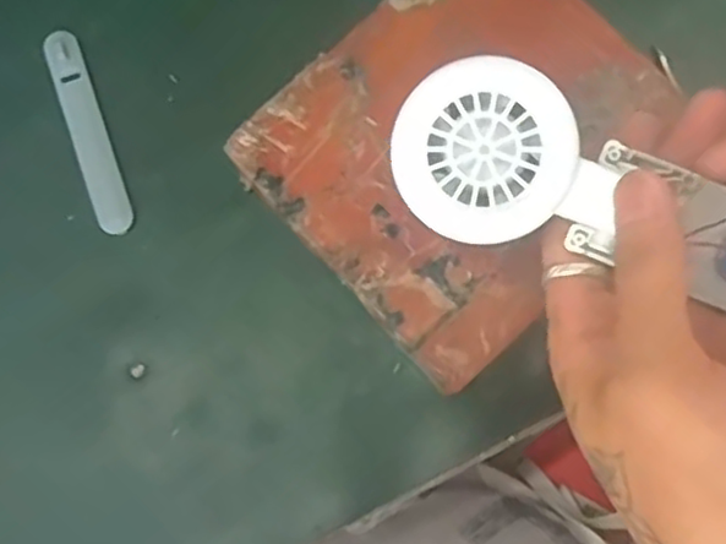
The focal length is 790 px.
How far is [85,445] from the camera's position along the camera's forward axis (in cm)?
32.3

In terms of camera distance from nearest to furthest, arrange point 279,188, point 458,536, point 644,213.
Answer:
point 644,213 → point 279,188 → point 458,536

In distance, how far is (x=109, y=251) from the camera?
0.336m

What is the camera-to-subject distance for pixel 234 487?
31.8 cm

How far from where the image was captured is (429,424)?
1.063 ft

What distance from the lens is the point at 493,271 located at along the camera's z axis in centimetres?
29.2

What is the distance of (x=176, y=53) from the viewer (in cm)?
35.3

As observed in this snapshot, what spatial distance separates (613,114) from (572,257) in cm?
7.1

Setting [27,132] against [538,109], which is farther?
[27,132]

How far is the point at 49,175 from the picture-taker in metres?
0.341

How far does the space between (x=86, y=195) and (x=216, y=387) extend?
0.327 ft

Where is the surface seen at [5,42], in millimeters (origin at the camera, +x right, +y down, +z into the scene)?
(-158, -102, 352)

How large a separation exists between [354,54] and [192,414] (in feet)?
0.522

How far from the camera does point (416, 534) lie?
480 millimetres

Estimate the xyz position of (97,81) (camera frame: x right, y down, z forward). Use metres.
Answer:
(-0.117, -0.084, 0.350)

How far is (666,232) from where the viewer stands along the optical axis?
0.230 meters

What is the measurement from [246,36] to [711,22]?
20.6 cm

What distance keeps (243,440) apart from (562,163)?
0.560 ft

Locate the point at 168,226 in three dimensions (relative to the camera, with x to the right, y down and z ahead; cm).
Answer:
(-8.3, -2.0, 33.7)

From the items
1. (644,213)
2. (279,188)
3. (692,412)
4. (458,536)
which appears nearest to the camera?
(692,412)

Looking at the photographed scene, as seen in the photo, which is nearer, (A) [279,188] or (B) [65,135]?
(A) [279,188]

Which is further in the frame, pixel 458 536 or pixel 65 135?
pixel 458 536

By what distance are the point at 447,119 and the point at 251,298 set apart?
0.425 feet
